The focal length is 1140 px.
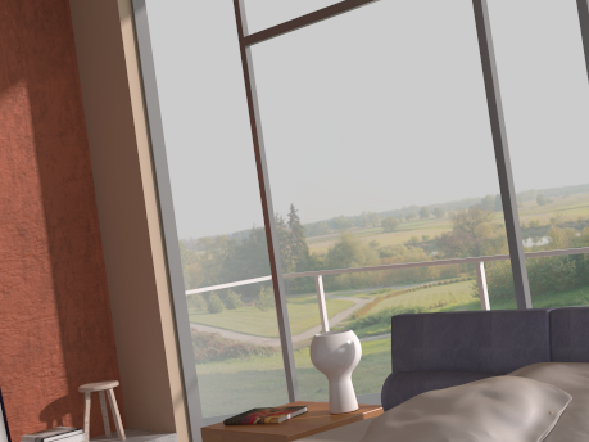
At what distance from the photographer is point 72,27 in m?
7.24

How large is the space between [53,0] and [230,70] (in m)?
16.6

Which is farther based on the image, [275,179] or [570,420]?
[275,179]

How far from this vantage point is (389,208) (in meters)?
23.7

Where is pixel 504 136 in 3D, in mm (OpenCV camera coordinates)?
(883, -353, 4742)

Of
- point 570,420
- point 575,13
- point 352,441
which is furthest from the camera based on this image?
point 575,13

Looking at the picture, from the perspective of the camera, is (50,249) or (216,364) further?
(216,364)

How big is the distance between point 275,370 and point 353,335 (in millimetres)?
19009

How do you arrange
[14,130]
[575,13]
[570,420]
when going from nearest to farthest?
[570,420]
[14,130]
[575,13]

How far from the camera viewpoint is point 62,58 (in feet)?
23.5

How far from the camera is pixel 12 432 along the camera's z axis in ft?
22.2

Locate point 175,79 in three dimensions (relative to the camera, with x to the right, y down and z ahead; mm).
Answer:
(-2488, -2965, 23749)

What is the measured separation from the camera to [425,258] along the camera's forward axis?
931 inches

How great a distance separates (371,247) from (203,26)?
580 cm

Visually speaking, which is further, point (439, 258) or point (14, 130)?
point (439, 258)

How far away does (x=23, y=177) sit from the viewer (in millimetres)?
6949

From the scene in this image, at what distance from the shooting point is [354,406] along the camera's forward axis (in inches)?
193

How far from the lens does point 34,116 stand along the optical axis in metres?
7.02

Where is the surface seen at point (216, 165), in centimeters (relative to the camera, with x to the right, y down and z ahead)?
(-163, -117, 2373)

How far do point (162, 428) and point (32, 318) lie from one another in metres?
1.02

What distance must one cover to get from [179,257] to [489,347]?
9.60 ft

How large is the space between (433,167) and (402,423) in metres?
20.1

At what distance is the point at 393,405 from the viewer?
4.48 m
